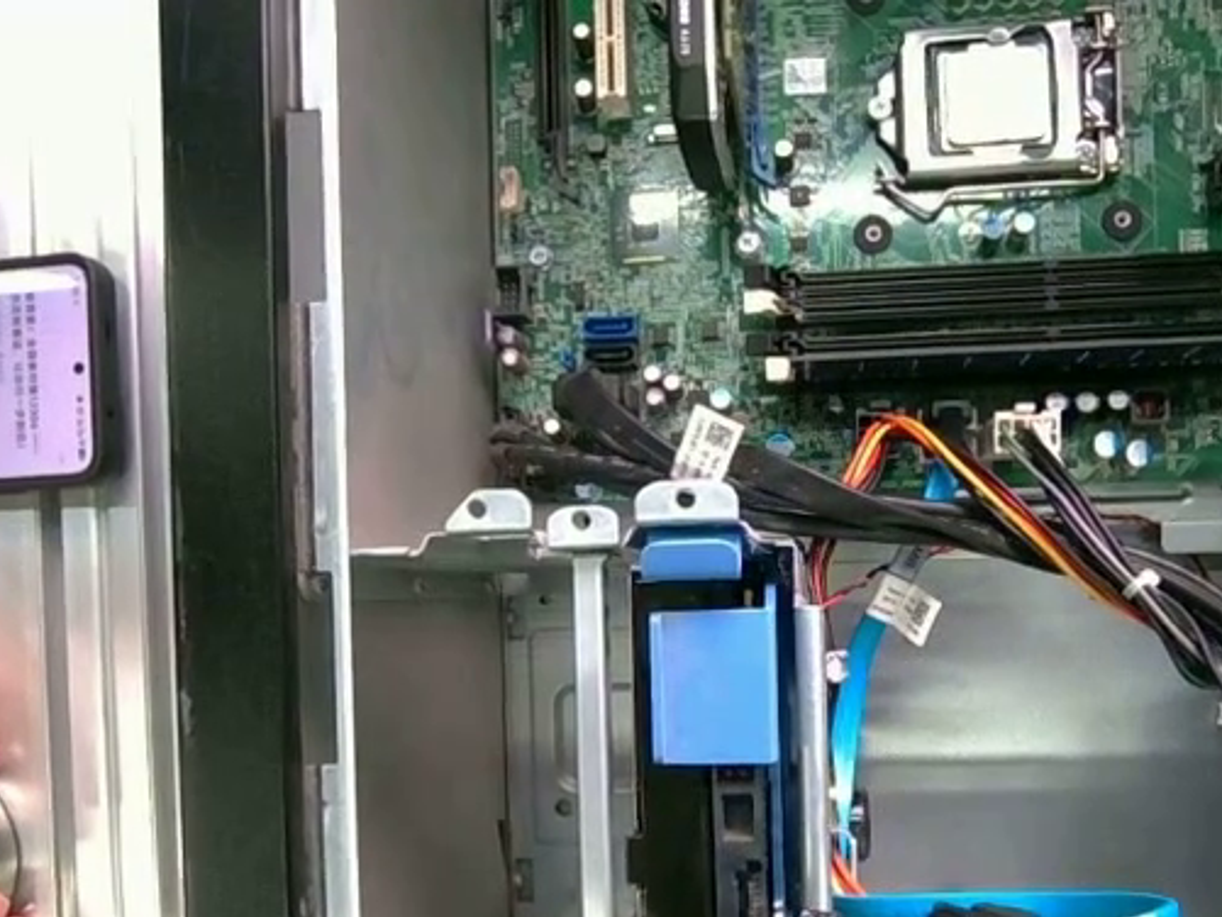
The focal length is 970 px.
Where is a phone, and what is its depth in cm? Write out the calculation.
Location: (23, 364)
Edge pixels: (23, 259), (23, 486)
Span in the image = 486 - 259 = 227 px
Physical span ≈ 7.8 cm
Distance = focal length × physical span / span in the image = 970 × 7.8 / 227 = 33.3 cm
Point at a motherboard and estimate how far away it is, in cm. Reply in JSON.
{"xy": [803, 218], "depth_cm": 29.8}
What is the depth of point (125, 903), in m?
0.344
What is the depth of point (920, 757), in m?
0.313
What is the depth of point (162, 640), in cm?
34.1
